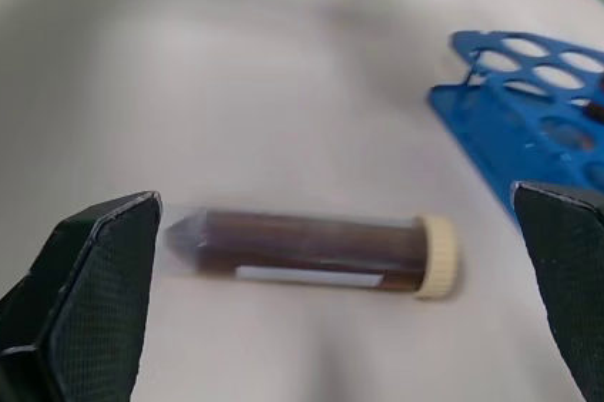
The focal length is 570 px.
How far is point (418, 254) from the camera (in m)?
0.21
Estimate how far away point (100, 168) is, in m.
0.24
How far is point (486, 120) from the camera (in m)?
0.28
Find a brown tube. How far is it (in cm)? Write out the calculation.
Location: (312, 251)
Edge pixels: (311, 284), (313, 216)
Span in pixels = sqrt((313 - 311)**2 + (284 - 216)**2) = 68 px
Physical span ~ 2.6 cm
Depth = focal length * physical span / span in pixels = 570 * 2.6 / 68 = 21.8 cm
